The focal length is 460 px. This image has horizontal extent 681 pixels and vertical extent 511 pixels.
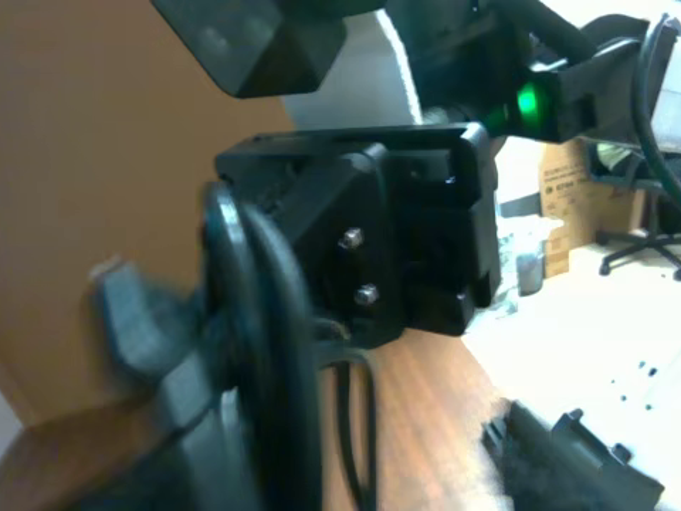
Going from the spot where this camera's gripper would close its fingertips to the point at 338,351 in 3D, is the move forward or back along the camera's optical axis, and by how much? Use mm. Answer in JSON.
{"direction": "forward", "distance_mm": 55}

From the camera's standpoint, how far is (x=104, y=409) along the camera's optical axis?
0.88 m

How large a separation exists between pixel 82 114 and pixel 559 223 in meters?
2.29

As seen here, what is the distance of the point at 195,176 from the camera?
2.531 feet

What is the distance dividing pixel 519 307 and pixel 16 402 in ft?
6.61

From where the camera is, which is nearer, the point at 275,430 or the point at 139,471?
the point at 139,471

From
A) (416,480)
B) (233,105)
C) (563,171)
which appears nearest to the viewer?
(416,480)

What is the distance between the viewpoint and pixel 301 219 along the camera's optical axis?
0.444ft

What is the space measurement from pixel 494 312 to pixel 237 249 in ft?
7.43

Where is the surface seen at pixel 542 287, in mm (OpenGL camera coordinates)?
(1067, -169, -2353)

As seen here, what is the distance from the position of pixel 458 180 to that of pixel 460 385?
61.0cm

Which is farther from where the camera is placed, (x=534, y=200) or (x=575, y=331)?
(x=534, y=200)

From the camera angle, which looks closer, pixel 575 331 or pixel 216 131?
pixel 216 131

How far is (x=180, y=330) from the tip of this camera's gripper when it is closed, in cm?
5.2

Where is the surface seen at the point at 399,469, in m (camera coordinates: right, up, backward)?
(0.075, -0.273, -0.581)

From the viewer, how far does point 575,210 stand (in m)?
2.46

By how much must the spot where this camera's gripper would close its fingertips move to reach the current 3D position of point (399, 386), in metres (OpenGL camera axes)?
(0.087, -0.174, -0.628)

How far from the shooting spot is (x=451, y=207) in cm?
14.5

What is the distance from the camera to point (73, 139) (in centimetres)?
73.1

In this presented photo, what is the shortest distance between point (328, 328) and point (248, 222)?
0.06m

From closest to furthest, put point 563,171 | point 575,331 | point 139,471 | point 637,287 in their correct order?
point 139,471 → point 575,331 → point 637,287 → point 563,171

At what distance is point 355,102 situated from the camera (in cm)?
18.2

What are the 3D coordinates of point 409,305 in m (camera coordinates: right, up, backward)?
(0.025, -0.018, -0.164)

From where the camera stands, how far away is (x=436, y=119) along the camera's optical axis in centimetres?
19.8

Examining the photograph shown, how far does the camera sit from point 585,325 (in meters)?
1.97

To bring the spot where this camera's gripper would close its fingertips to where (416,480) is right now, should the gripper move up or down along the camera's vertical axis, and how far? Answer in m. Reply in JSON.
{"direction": "down", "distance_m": 0.243}

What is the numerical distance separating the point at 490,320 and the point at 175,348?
88.61 inches
